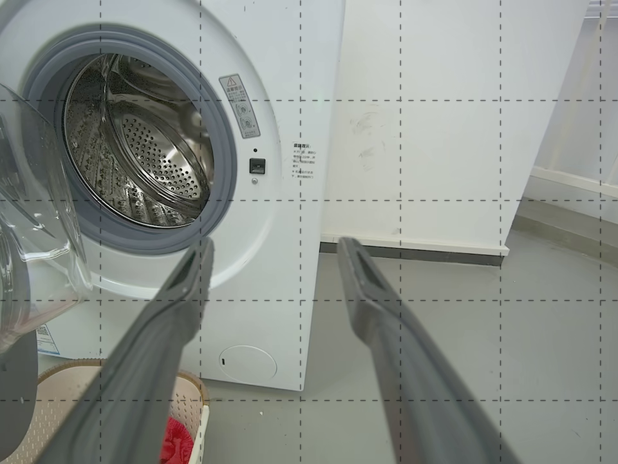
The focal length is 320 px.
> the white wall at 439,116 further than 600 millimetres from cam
Yes.
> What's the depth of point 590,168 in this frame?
1452 millimetres.
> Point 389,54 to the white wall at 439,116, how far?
227 millimetres.
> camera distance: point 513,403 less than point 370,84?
Yes.
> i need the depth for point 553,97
933 millimetres.
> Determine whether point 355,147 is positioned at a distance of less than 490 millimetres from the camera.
No.
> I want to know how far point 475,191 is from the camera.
1068 millimetres.
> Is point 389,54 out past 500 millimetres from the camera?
Yes.
